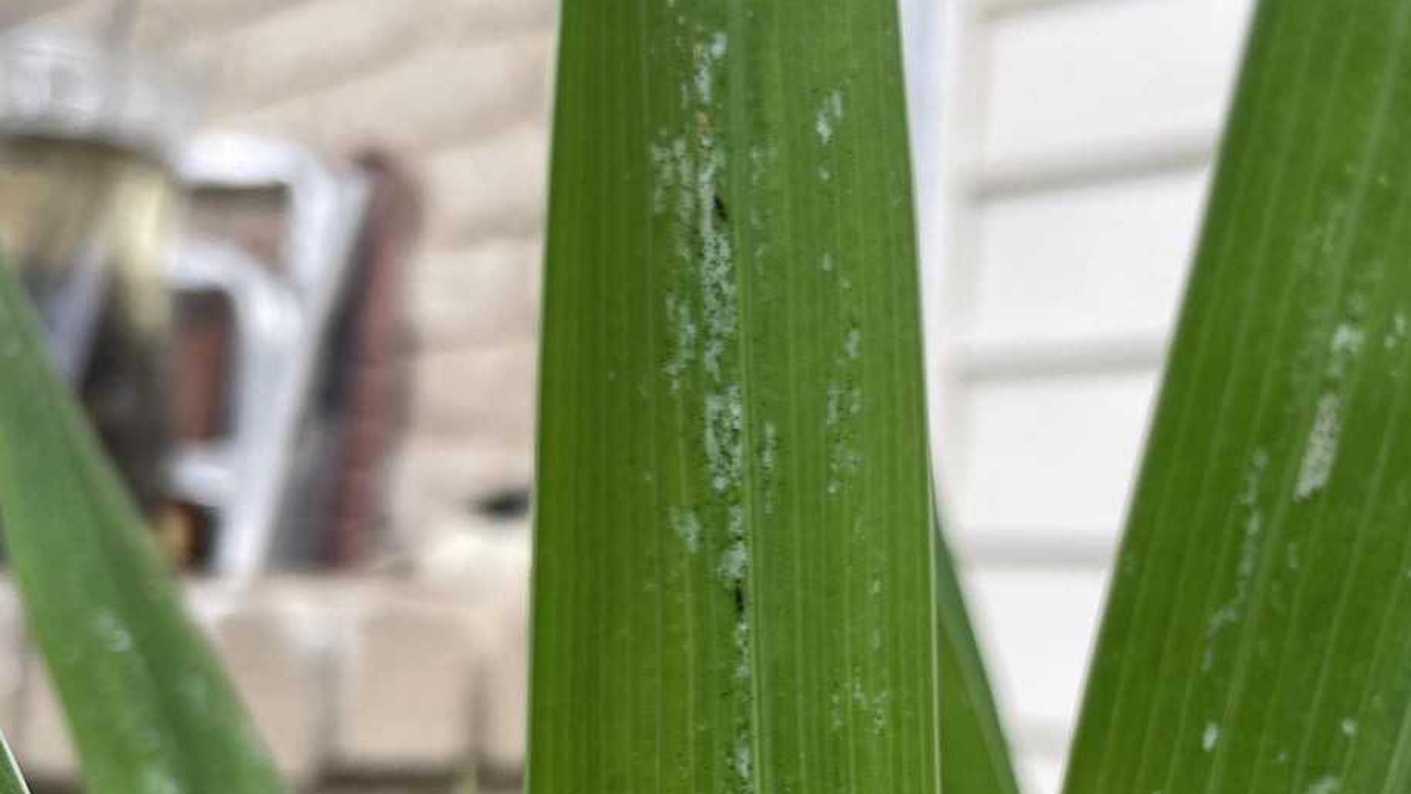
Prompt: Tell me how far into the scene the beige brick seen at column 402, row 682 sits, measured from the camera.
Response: 108.0 centimetres

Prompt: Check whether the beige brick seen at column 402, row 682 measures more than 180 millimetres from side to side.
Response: No

